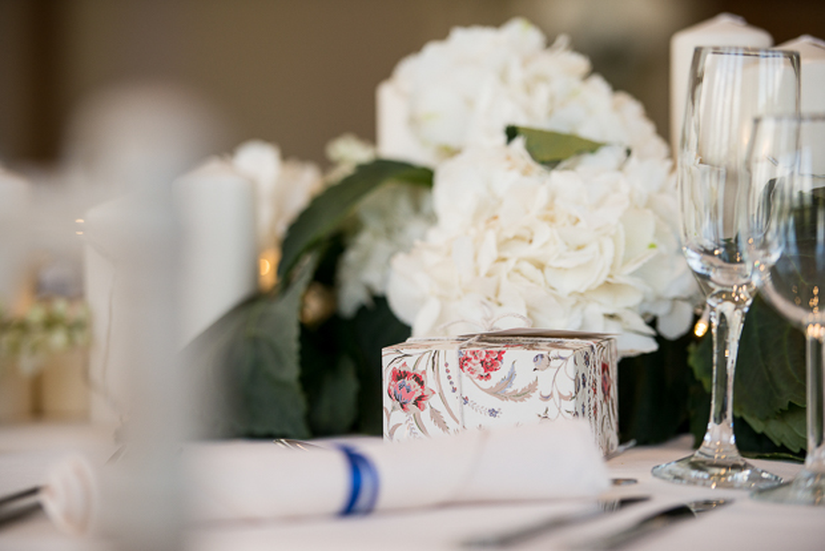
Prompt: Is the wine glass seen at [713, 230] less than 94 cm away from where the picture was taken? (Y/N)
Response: Y

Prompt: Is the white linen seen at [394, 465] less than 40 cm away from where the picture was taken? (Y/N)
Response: N

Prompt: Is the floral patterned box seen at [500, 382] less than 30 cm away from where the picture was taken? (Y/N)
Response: N

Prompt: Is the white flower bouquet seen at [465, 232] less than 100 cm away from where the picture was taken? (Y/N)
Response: Y

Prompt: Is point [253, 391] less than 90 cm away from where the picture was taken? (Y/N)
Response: Y

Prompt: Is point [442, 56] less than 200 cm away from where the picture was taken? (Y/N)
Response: Y

